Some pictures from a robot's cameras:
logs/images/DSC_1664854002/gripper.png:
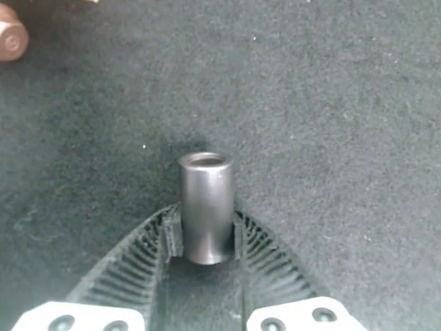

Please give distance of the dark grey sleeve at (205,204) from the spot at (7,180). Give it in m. The spot at (7,180) lies at a distance from the dark grey sleeve at (205,204) of about 0.078 meters.
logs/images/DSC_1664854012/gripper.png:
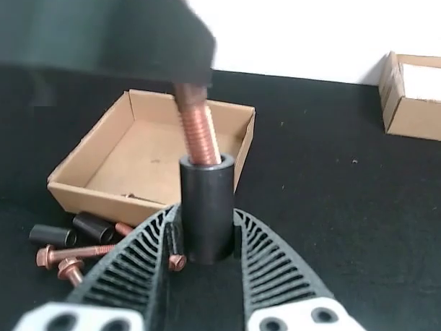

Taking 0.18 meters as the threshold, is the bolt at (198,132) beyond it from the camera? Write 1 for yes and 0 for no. 0
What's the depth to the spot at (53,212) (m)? In this image, the depth of the spot at (53,212) is roughly 0.330 meters.
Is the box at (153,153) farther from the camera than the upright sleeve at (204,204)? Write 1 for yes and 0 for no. 1
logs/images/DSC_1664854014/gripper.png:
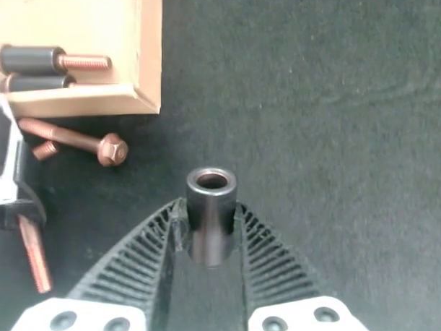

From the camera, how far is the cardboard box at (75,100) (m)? From where the picture was taken, the cardboard box at (75,100) is about 0.179 meters away.
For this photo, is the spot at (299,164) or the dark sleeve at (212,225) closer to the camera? Comparing the spot at (299,164) with the dark sleeve at (212,225), the nearer to the camera is the dark sleeve at (212,225).
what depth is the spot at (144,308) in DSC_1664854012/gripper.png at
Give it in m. From the lens, the spot at (144,308) in DSC_1664854012/gripper.png is about 0.082 meters away.
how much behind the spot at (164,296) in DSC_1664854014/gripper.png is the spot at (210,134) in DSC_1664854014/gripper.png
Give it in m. With the spot at (164,296) in DSC_1664854014/gripper.png set to zero depth, the spot at (210,134) in DSC_1664854014/gripper.png sits at 0.112 meters.
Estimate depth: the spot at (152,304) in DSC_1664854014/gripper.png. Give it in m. Relative to the camera, the spot at (152,304) in DSC_1664854014/gripper.png sits at a depth of 0.083 meters.
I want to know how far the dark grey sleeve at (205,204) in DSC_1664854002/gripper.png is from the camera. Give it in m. Along the camera's viewing axis, the dark grey sleeve at (205,204) in DSC_1664854002/gripper.png is 0.109 meters out.
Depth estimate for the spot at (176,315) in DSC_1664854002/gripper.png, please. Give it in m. The spot at (176,315) in DSC_1664854002/gripper.png sits 0.124 meters from the camera.
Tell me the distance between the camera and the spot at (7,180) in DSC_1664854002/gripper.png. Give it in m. The distance between the lens and the spot at (7,180) in DSC_1664854002/gripper.png is 0.126 meters.
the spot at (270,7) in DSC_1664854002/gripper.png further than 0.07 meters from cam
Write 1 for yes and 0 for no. 1
